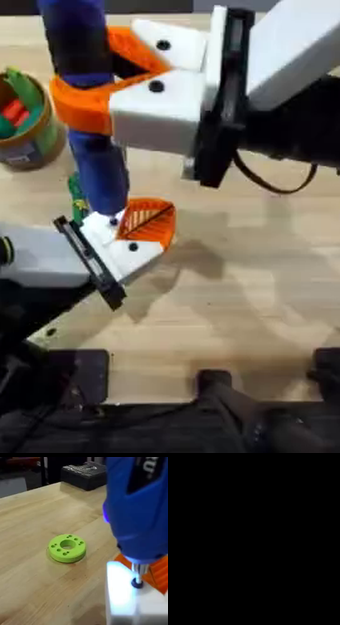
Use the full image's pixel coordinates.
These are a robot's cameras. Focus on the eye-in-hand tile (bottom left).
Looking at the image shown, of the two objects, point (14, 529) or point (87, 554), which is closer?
point (87, 554)

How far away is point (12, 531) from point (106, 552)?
256 millimetres

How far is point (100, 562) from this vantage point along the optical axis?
397mm

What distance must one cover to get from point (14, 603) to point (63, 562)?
125 millimetres

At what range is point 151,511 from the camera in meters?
0.107

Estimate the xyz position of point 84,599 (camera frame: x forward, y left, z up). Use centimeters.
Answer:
(31.9, -0.1, -10.9)

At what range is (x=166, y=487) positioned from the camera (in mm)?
99

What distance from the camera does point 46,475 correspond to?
293.5cm

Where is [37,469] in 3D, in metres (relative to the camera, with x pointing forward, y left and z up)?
(3.583, 0.928, 1.461)

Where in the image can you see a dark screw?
(137, 583)

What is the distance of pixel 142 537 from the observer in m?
0.119

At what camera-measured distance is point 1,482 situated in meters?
1.434

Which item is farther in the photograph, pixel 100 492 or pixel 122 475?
pixel 100 492

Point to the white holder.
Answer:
(122, 590)

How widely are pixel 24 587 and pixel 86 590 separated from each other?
0.117 metres

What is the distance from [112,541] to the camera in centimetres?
46.4

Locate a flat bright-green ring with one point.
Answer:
(67, 548)

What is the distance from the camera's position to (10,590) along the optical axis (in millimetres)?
327

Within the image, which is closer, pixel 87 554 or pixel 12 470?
pixel 87 554

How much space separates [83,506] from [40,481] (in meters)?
2.877
